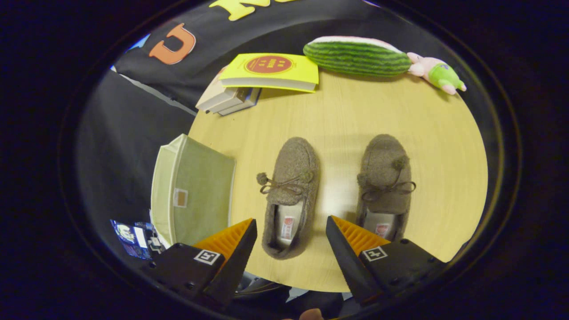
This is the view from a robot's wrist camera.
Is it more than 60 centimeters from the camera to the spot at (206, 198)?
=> No
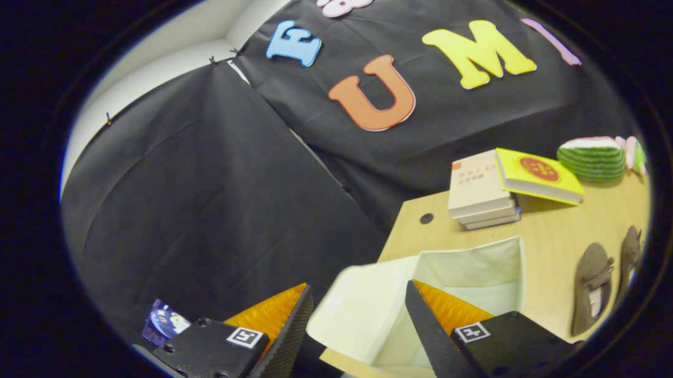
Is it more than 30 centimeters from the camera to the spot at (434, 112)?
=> Yes
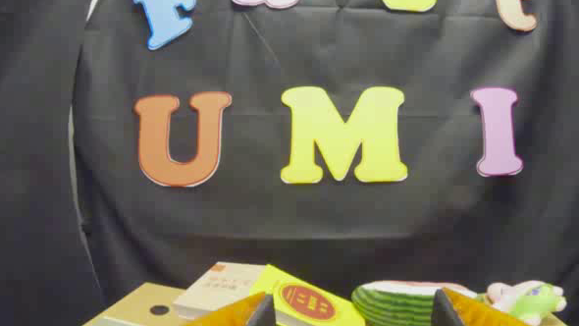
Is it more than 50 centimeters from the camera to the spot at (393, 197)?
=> Yes
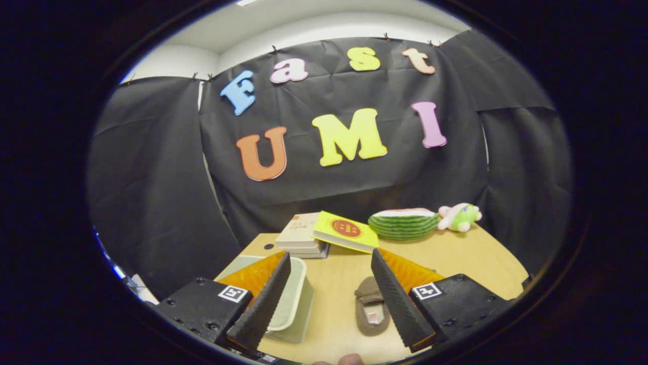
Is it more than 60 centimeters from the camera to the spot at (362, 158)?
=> Yes
